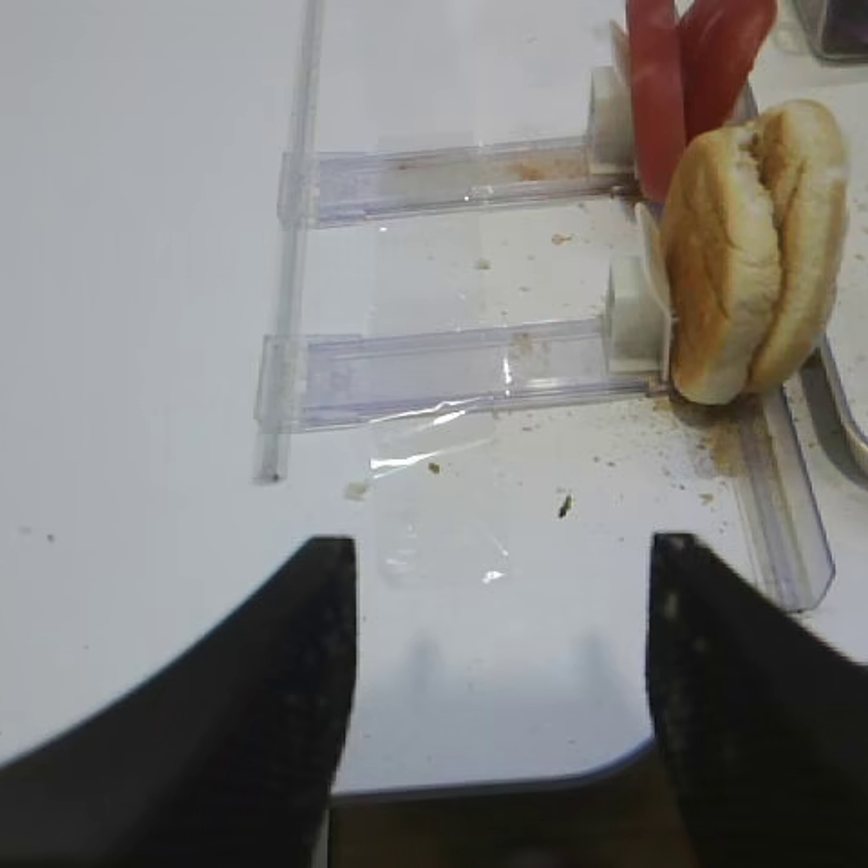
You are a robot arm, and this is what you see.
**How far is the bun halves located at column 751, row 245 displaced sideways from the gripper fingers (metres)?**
right by 0.072 m

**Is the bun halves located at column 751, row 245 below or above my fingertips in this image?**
above

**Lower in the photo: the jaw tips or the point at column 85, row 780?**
the point at column 85, row 780

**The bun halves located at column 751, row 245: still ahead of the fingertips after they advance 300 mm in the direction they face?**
no

